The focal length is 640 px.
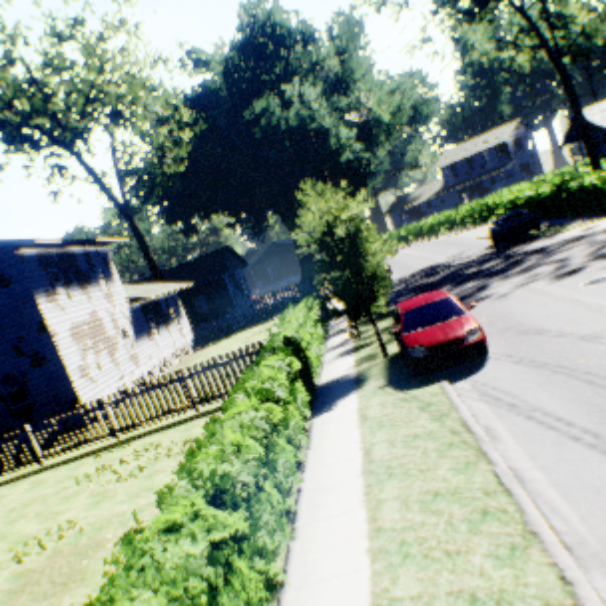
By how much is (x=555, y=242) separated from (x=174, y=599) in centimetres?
3062

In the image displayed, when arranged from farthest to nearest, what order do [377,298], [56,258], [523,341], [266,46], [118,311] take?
[266,46] > [118,311] > [56,258] > [377,298] > [523,341]

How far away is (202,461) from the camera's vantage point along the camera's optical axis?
866cm

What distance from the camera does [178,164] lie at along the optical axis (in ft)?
180

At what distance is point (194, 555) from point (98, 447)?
58.1 feet

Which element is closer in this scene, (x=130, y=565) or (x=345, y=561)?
(x=130, y=565)

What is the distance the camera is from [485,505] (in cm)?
801

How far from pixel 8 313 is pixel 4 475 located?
22.8 feet

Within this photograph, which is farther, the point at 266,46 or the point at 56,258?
the point at 266,46

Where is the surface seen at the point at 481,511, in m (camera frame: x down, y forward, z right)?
(2.65, 7.88, 2.24)

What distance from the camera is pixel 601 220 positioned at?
3380cm

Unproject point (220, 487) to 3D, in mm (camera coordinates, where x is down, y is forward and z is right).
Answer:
(2192, 7288, -984)

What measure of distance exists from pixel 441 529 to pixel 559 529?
1.38 meters

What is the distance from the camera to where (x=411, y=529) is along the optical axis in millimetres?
8039

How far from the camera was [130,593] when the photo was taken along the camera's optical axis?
16.8 ft

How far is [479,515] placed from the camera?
7.80m

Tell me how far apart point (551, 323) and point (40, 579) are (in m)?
13.2

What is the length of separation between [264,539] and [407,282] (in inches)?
1270

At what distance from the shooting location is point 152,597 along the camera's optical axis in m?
5.00

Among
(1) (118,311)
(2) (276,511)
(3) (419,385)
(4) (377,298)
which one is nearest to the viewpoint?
(2) (276,511)

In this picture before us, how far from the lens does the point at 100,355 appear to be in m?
29.9

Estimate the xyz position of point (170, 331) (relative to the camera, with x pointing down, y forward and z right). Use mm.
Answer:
(2054, 41496, -8746)

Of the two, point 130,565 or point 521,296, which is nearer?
point 130,565
